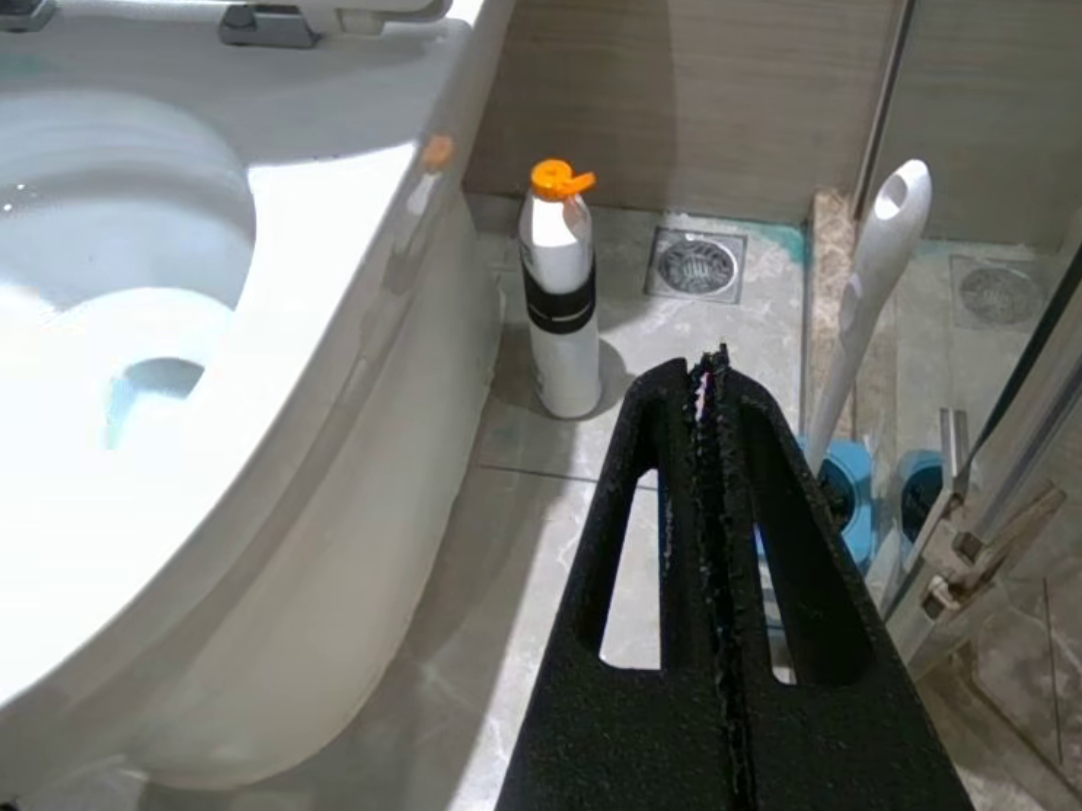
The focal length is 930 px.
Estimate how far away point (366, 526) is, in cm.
67.8
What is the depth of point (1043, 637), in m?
0.722
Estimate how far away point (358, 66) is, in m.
0.529
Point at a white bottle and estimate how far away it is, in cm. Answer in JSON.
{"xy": [564, 293], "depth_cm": 73.4}
